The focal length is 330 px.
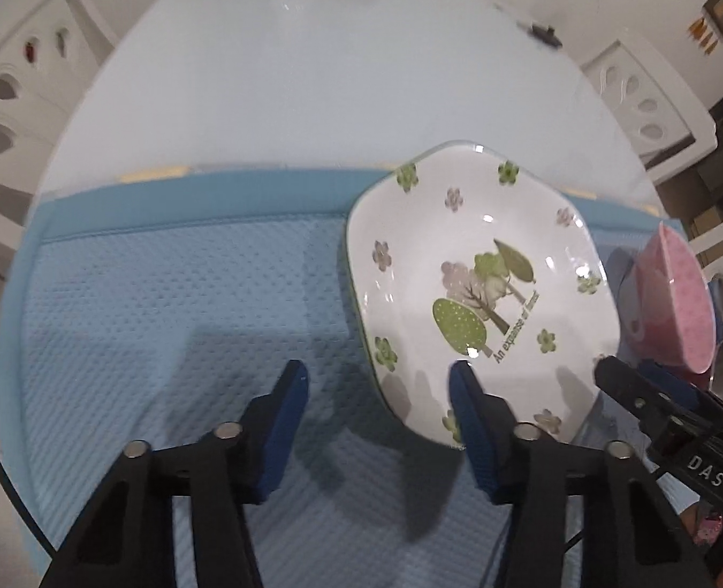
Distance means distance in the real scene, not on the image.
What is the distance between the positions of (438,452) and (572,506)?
12.2cm

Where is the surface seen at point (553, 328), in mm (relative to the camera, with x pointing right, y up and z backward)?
(127, -24, -191)

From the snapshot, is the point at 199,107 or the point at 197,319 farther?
the point at 199,107

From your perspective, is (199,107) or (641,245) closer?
(199,107)

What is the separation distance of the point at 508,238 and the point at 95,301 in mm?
261

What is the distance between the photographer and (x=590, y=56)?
46.9 centimetres

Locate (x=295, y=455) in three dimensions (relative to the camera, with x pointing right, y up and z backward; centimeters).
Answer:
(-3.3, -7.9, -14.5)

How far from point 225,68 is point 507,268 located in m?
0.285

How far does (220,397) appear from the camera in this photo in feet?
0.474

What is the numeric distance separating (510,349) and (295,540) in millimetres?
161

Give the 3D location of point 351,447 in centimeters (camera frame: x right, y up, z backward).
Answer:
(-0.6, -7.6, -15.2)

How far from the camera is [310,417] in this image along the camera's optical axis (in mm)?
152

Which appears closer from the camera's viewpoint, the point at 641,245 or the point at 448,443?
the point at 448,443

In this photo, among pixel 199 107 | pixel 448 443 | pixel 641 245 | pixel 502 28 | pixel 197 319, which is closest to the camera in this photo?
pixel 448 443

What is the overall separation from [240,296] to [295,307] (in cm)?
2.9

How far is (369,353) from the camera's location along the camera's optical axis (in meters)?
0.135

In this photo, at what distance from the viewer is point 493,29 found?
0.382 metres

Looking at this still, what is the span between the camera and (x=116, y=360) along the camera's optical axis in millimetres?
135

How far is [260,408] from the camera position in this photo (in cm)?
8.8

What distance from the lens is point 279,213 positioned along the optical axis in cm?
17.9

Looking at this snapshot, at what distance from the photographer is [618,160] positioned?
332mm

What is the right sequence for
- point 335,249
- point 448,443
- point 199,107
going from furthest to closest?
point 199,107, point 335,249, point 448,443

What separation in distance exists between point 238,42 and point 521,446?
375 millimetres
